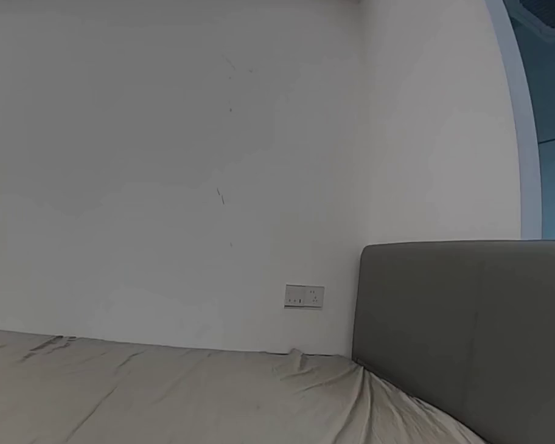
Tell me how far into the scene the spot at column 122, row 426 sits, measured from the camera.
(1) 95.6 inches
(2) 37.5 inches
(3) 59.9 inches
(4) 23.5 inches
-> (4) 23.5 inches
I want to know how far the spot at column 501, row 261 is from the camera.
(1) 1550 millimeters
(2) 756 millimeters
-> (2) 756 millimeters
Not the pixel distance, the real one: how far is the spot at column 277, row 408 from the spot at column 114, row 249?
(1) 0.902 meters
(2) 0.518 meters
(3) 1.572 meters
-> (1) 0.902 meters
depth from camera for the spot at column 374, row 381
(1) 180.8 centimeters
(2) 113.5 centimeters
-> (2) 113.5 centimeters
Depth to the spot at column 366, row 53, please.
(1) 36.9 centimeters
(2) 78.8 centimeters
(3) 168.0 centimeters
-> (3) 168.0 centimeters
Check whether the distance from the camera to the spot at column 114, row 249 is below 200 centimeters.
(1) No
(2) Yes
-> (2) Yes
